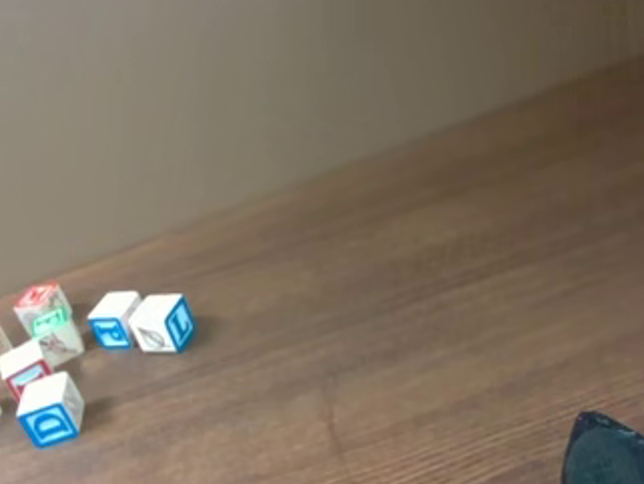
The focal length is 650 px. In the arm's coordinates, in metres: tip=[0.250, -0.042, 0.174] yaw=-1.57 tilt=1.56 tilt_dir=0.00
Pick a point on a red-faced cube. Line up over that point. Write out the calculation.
Red-faced cube: at (23, 364)
Where the gripper would land: below the picture
Gap right in the picture ~ -0.219 m
Gap up in the picture ~ 0.289 m
Picture right, in the arm's axes = (cos(yaw), sin(yaw)) = (cos(-1.57), sin(-1.57)) = (0.001, -1.000)
Picture up, in the arm's axes = (-sin(yaw), cos(yaw)) = (1.000, 0.001)
Move = gap right * picture right + gap up * picture up = -0.219 * (0.001, -1.000) + 0.289 * (1.000, 0.001) = (0.289, 0.219) m
Target = tip + move = (0.250, -0.042) + (0.289, 0.219) = (0.539, 0.177) m
Distance to move = sqrt(0.289**2 + 0.219**2) = 0.363 m
Already lined up (within 0.02 m)? 0.363 >= 0.02, so no
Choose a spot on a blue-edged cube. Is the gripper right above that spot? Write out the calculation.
Blue-edged cube: at (49, 412)
Where the gripper would land: below the picture
Gap right in the picture ~ -0.186 m
Gap up in the picture ~ 0.238 m
Picture right, in the arm's axes = (cos(yaw), sin(yaw)) = (cos(-1.57), sin(-1.57)) = (0.001, -1.000)
Picture up, in the arm's axes = (-sin(yaw), cos(yaw)) = (1.000, 0.001)
Move = gap right * picture right + gap up * picture up = -0.186 * (0.001, -1.000) + 0.238 * (1.000, 0.001) = (0.238, 0.186) m
Target = tip + move = (0.250, -0.042) + (0.238, 0.186) = (0.488, 0.144) m
Distance to move = sqrt(0.238**2 + 0.186**2) = 0.302 m
Lined up (within 0.02 m)? 0.302 >= 0.02, so no
